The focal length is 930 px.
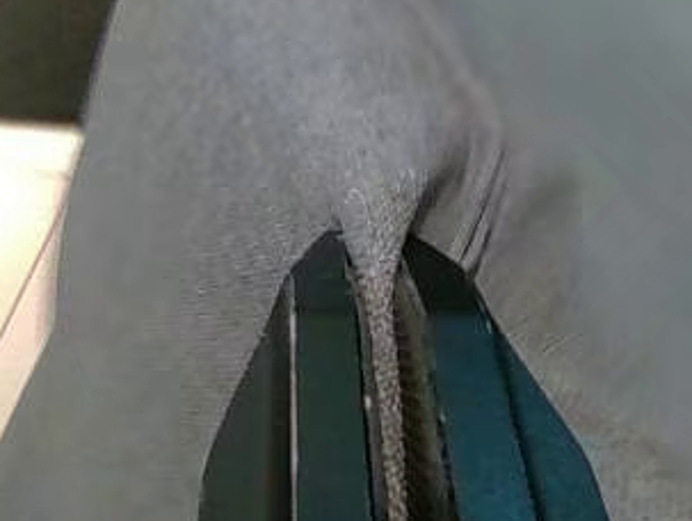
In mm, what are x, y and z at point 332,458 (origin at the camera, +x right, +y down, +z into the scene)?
(-1, 15, 76)

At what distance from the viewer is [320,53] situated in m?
0.142

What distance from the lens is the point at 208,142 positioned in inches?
6.20

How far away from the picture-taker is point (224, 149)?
0.497 ft

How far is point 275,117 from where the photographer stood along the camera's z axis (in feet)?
0.456

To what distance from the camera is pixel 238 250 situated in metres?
0.142

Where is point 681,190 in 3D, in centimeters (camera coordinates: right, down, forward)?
(17.3, -3.7, 48.9)

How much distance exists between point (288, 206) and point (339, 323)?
4.4 cm

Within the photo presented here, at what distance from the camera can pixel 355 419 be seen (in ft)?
0.261

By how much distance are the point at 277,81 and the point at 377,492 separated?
0.276 ft

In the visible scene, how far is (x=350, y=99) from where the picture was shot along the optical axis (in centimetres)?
13.0

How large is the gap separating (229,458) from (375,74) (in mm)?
72

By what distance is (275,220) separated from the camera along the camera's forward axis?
0.434 ft

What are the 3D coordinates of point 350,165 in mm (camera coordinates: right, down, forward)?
(0, -12, 118)

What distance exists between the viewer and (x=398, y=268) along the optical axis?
3.96 inches
